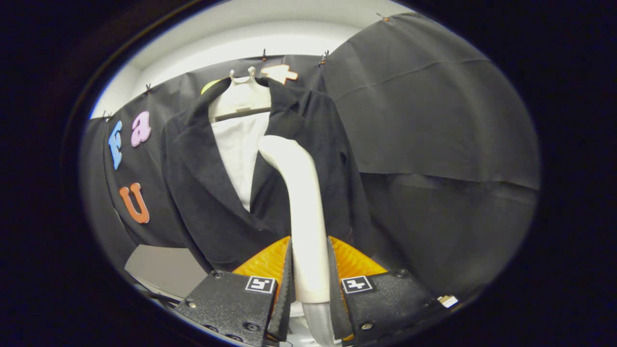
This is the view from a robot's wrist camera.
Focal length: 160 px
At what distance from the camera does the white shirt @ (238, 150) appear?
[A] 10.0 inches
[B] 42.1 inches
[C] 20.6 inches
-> [A] 10.0 inches
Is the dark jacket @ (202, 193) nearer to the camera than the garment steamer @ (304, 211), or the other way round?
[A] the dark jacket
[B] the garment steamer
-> [B] the garment steamer
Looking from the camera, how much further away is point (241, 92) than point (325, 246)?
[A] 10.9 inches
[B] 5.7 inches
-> [B] 5.7 inches
